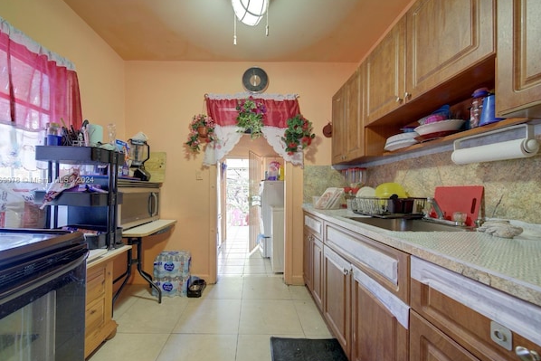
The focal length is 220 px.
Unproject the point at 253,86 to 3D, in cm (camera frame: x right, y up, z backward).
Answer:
(-19, 106, -241)

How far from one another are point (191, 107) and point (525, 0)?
8.03ft

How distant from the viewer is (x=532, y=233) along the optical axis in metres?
0.91

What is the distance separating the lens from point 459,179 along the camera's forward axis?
1.30m

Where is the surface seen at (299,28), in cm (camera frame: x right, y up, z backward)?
(26, 135, -191)

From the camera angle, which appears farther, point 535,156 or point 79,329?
point 535,156

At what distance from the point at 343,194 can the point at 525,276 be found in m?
1.59

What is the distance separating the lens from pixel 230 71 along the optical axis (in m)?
2.43

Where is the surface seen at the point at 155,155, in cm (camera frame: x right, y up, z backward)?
(-130, 29, -241)

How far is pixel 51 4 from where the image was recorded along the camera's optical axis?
5.04ft

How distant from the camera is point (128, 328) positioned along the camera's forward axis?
166 centimetres

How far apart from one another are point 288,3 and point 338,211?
1.72 m

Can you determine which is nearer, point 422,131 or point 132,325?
point 422,131

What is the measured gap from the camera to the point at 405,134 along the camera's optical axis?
4.84 ft

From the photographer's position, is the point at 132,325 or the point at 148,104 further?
the point at 148,104

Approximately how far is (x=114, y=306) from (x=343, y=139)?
262 cm

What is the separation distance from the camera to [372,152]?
1.76 metres

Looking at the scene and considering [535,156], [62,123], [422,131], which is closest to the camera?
[535,156]

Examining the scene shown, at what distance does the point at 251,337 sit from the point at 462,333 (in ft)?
4.53

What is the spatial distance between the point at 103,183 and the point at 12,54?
0.87 meters

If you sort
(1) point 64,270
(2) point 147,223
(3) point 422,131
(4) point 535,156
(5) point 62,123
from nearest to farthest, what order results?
1. (1) point 64,270
2. (4) point 535,156
3. (3) point 422,131
4. (5) point 62,123
5. (2) point 147,223

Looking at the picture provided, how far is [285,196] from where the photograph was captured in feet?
8.08

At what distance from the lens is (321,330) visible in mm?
1664
